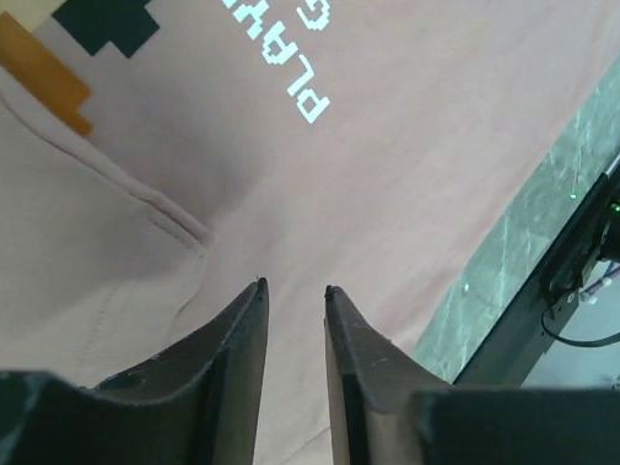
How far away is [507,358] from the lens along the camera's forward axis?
409 mm

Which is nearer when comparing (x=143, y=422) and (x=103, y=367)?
(x=143, y=422)

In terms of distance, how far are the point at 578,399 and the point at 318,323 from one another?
0.206m

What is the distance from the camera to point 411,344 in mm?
302

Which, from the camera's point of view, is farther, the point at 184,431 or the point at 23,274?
the point at 23,274

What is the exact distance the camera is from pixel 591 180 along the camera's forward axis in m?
0.406

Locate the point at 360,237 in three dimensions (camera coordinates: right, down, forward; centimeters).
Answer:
(2.4, 0.2, 23.3)

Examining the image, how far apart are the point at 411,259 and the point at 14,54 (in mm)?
207

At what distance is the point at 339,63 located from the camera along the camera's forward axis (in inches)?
7.46

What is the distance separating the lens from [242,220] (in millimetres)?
185

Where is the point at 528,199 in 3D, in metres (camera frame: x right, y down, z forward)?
(0.156, -0.024, 0.340)

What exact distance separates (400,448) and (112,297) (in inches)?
5.40

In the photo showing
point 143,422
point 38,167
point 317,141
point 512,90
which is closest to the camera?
point 143,422

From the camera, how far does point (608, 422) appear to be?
0.104 ft

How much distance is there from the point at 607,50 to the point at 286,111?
288 millimetres

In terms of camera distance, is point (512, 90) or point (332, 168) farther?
point (512, 90)

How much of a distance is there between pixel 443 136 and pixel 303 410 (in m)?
0.161

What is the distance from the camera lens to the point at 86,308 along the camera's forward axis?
0.156 meters

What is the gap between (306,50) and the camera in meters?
0.177

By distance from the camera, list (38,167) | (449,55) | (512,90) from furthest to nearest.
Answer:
(512,90) > (449,55) > (38,167)

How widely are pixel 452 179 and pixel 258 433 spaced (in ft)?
0.556

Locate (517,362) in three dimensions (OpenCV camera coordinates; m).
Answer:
(0.187, 0.117, 0.428)

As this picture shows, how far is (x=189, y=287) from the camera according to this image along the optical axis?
0.180 m
